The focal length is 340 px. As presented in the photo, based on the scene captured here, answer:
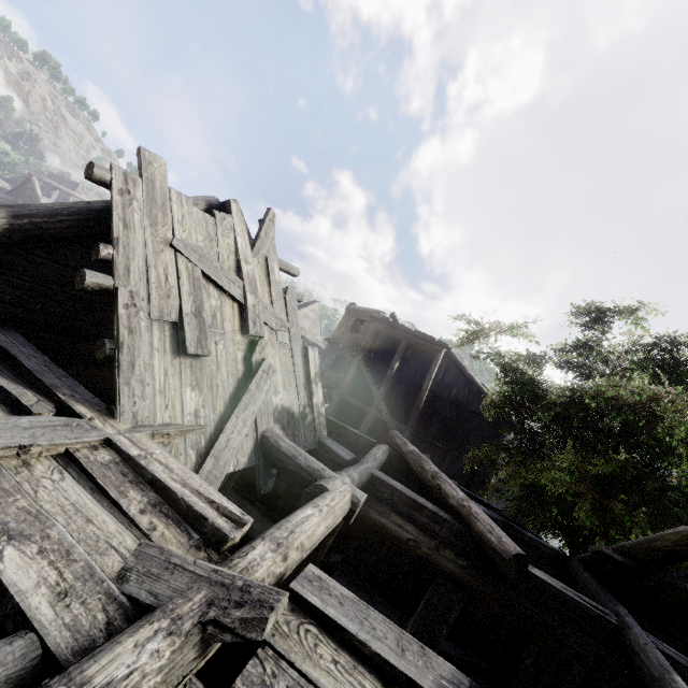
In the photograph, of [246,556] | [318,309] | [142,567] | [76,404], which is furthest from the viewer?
[318,309]

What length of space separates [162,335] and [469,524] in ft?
18.5

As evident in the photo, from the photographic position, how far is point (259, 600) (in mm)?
1991

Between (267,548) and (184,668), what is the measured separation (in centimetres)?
99

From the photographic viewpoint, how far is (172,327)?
4.45 metres

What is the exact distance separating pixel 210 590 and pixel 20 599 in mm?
900

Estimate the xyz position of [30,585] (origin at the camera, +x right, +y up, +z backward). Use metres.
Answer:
(-1.64, -1.26, -1.79)

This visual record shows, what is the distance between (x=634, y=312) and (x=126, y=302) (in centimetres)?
1319

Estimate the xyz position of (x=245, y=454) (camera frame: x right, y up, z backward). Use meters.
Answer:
(-1.42, -1.59, -4.97)

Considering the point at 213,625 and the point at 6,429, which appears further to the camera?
the point at 6,429

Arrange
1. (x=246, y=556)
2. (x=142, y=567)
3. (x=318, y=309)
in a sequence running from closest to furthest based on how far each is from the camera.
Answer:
(x=142, y=567), (x=246, y=556), (x=318, y=309)

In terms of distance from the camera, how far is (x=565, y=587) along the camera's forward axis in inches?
216

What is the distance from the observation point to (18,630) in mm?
1654

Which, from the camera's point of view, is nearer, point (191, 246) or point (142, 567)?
point (142, 567)

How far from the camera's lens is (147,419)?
3.84 metres

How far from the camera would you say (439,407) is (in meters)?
22.0

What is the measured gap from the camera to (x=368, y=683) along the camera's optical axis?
2129 mm

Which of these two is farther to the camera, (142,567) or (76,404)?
(76,404)

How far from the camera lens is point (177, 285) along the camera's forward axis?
4.63 metres

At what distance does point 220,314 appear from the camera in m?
5.24

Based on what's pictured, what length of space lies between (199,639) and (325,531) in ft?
6.54

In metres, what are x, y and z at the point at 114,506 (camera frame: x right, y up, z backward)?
(-1.77, -1.25, -2.65)

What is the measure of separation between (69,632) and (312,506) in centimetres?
228
